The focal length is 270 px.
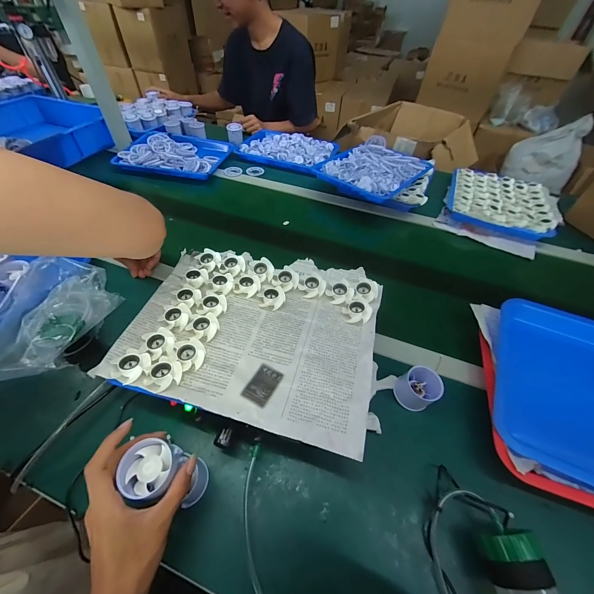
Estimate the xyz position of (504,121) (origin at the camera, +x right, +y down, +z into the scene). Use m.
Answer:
(1.512, -1.278, 1.954)

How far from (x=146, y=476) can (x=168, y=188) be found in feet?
2.818

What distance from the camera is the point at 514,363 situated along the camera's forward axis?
60.0 cm

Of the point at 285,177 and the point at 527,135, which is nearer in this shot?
the point at 285,177

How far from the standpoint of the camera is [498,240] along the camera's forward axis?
70.6 centimetres

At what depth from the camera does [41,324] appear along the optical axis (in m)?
0.441

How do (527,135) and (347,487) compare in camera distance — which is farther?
(527,135)

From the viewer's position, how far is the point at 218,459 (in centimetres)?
37.1

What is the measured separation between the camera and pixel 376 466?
1.181 ft

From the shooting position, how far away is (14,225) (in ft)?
0.679

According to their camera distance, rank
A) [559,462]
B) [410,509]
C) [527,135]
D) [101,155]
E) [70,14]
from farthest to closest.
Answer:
[527,135] → [101,155] → [70,14] → [559,462] → [410,509]

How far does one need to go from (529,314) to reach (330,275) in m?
0.372

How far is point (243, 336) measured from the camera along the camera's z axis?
1.271 feet

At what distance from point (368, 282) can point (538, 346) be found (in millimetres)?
399

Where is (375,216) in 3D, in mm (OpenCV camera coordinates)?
(232, -239, 798)

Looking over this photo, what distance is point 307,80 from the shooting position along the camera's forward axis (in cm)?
110.2

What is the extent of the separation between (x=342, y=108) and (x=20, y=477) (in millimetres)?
2674

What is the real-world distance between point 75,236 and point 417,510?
1.605ft

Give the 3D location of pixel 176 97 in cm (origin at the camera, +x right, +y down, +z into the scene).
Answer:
(-53.1, -87.9, 118.2)

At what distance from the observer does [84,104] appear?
3.571ft

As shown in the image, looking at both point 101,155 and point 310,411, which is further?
point 101,155

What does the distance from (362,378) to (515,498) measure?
0.880 ft

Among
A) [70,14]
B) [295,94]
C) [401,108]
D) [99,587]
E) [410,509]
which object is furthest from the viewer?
[401,108]
